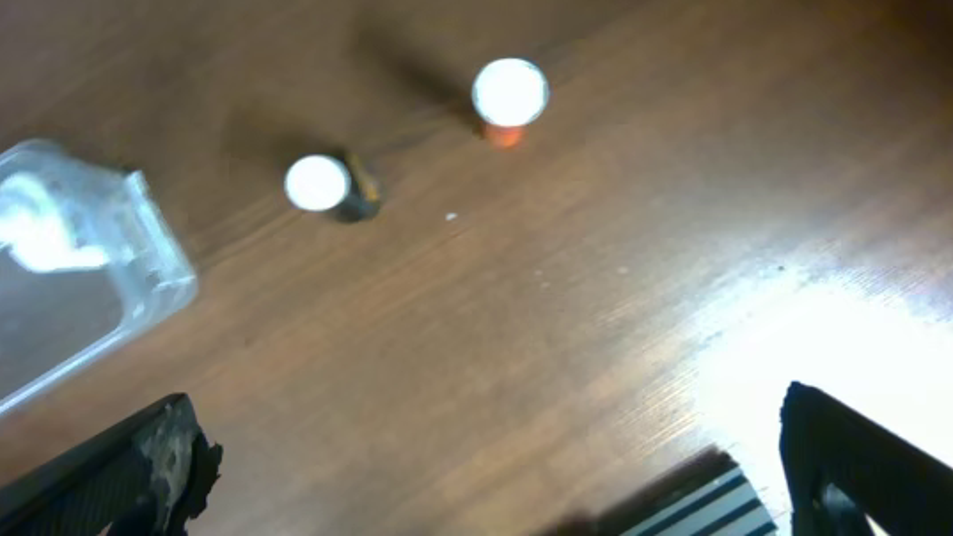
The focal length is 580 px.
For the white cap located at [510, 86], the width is 0.04 m.
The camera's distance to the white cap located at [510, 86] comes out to 0.29 m.
